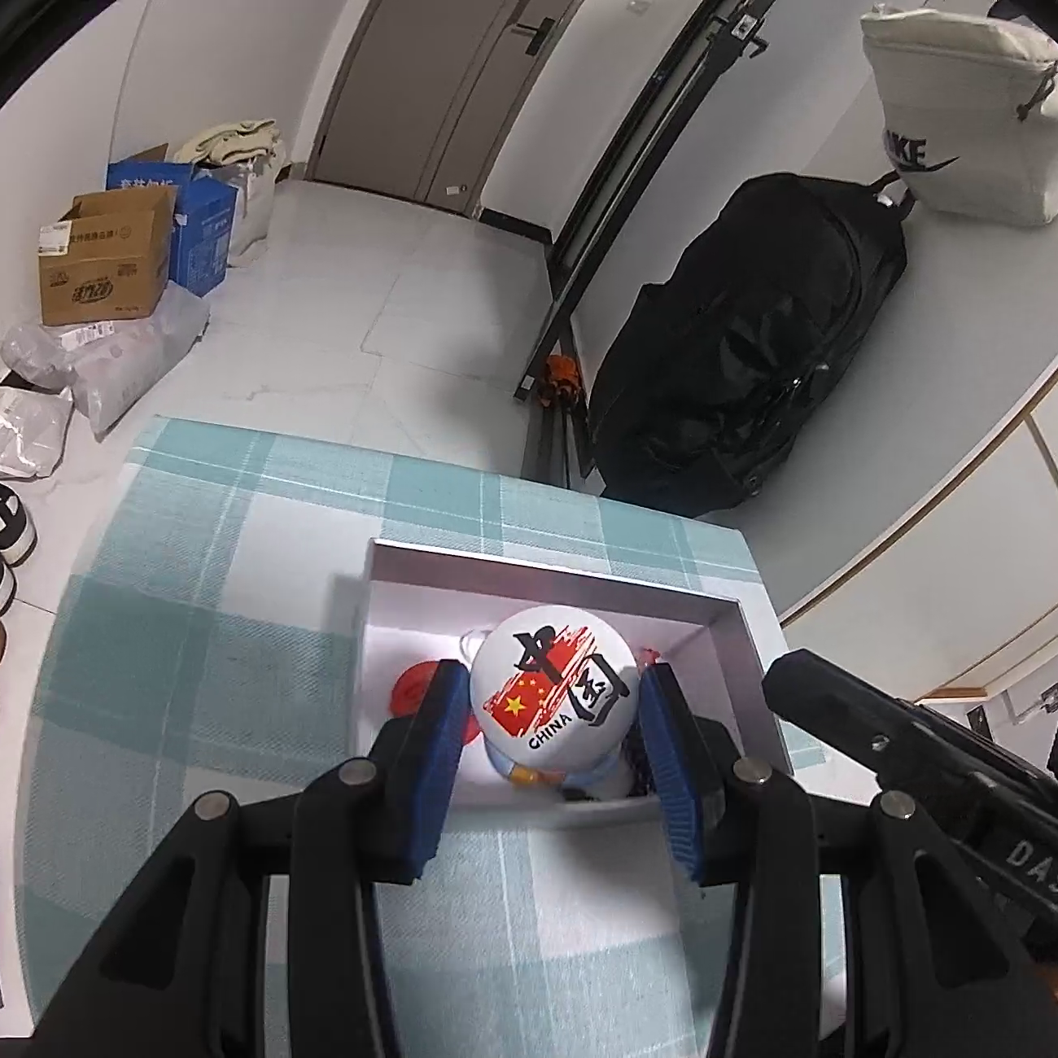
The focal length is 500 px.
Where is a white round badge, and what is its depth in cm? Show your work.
Pixel: (554, 677)
Edge pixels: (554, 605), (554, 771)
Span in pixels = 771 − 605 = 166 px
Real span ≈ 4.2 cm
Distance = focal length × real span ÷ span in pixels = 500 × 4.2 ÷ 166 = 12.7 cm
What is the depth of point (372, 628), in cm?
22.0
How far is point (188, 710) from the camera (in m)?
0.158
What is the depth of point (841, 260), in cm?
33.1
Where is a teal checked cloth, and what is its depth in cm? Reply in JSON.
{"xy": [197, 662], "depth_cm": 17.1}
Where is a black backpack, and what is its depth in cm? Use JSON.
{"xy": [722, 361], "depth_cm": 43.3}
